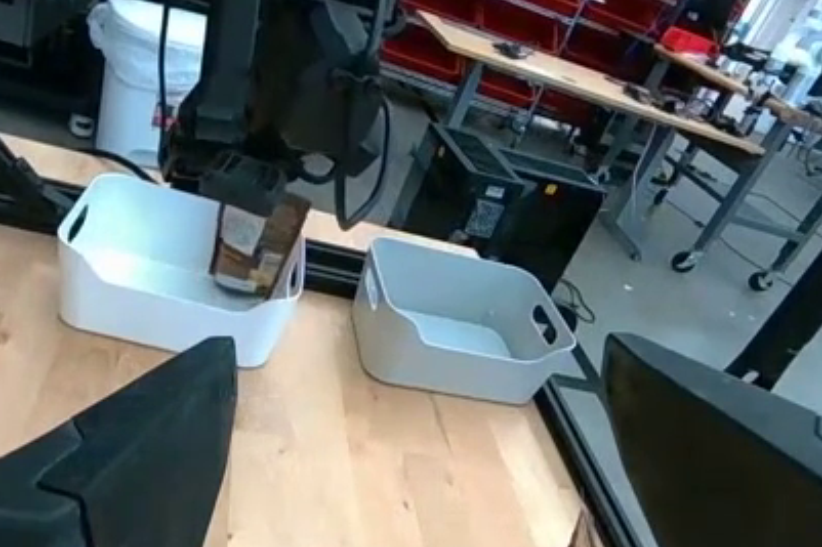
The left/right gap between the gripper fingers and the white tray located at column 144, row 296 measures 0.17 meters left.
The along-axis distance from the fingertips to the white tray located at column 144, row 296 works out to 0.36 meters.
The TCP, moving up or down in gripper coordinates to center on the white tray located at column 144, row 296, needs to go 0.15 meters down.
